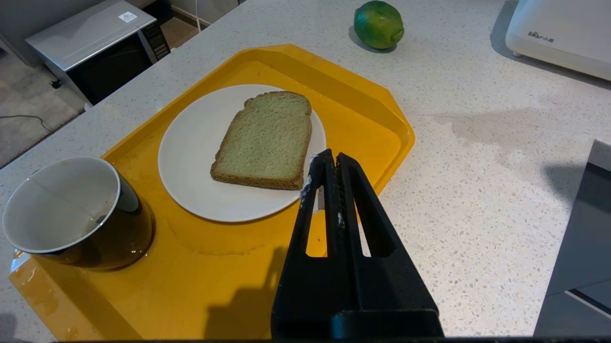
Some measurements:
Input: Find the depth of the bread at pixel x=265, y=140.
Output: About 0.365 m.
Input: Of the white plate at pixel x=191, y=190 and the yellow tray at pixel x=382, y=114, which one is farther from the camera?
Output: The yellow tray.
Input: Can you tell if the point at x=205, y=60 is closer to the camera than the point at x=284, y=219? Yes or no?
Output: No.
